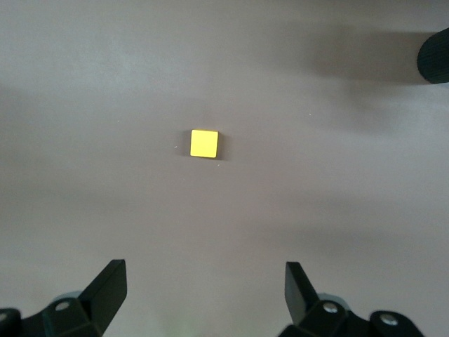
wrist camera: gripper needs up or down to point at the block at pixel x=205, y=140? up
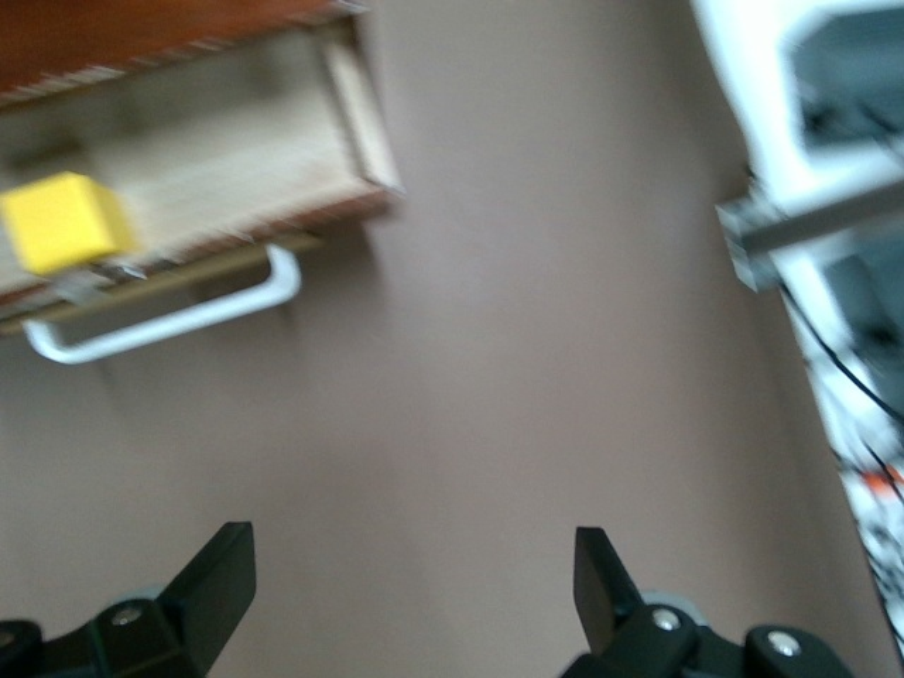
wrist camera: gripper needs up or down to point at the white handle at pixel x=284, y=283? up
